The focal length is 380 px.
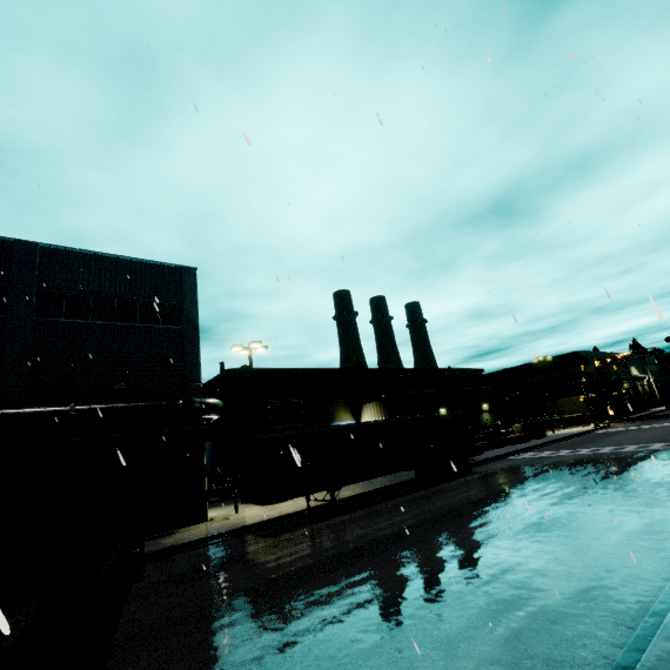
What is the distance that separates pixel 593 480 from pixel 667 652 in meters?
14.4

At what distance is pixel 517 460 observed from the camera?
91.8 ft

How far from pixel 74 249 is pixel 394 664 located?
22898mm

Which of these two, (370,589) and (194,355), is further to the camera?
(194,355)

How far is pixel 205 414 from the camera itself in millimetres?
20683

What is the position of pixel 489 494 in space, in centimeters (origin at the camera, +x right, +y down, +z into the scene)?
(696, 720, 1713)

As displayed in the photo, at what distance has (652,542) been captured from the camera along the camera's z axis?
28.7 ft

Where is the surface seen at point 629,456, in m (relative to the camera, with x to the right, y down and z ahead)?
(16.72, 6.94, 21.56)

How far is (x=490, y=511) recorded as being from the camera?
13.9 meters

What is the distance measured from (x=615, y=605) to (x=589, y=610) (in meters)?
0.45

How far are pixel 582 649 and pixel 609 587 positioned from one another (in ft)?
7.46

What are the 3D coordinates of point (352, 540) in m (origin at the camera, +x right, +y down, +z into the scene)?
(0.57, 7.03, 13.03)

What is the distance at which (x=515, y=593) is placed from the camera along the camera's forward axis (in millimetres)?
7344

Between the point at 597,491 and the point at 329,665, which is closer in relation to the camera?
the point at 329,665

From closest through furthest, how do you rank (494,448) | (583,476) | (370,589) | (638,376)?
(370,589) → (583,476) → (494,448) → (638,376)

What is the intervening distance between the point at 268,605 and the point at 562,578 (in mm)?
6231

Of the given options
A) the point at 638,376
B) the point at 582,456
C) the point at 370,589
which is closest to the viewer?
the point at 370,589

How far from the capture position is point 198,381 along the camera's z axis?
22.1 m

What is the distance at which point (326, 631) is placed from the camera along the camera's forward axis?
23.0 feet

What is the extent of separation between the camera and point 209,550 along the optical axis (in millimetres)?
14737

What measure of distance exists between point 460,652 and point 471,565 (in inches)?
144

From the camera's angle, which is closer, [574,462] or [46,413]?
[46,413]

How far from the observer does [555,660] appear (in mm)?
5230
